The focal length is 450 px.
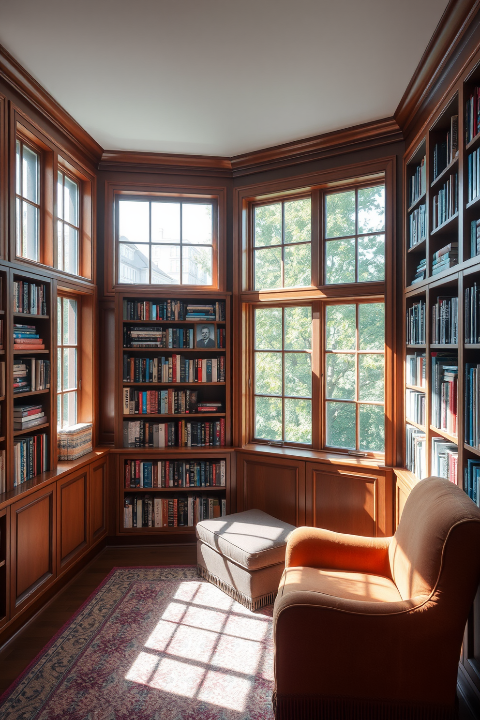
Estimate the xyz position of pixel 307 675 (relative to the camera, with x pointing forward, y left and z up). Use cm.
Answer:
(182, -27, -127)

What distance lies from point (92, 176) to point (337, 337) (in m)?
2.48

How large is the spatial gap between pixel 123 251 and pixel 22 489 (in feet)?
7.31

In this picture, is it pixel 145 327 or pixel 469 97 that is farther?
pixel 145 327

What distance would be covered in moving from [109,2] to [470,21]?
1717 mm

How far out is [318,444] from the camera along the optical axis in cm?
376

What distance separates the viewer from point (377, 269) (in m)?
3.53

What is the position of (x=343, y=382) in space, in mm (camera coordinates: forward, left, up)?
(3678, -843, -187)

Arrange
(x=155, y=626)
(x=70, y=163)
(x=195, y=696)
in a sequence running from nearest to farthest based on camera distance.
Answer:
1. (x=195, y=696)
2. (x=155, y=626)
3. (x=70, y=163)

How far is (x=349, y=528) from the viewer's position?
3477 millimetres

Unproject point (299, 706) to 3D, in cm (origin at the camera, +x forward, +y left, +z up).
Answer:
(182, -24, -139)

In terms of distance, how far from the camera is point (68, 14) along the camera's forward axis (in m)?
2.27

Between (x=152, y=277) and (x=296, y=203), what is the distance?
4.65 feet

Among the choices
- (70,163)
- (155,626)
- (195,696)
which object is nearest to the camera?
(195,696)

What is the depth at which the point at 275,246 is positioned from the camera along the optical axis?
397cm

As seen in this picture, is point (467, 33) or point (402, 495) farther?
point (402, 495)

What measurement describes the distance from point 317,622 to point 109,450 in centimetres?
249

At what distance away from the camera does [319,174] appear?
144 inches

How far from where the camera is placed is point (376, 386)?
3.54m

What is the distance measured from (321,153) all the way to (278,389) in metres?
1.97

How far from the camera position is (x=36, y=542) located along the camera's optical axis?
2.85 m

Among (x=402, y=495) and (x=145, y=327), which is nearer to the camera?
(x=402, y=495)

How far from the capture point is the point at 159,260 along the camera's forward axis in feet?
13.4
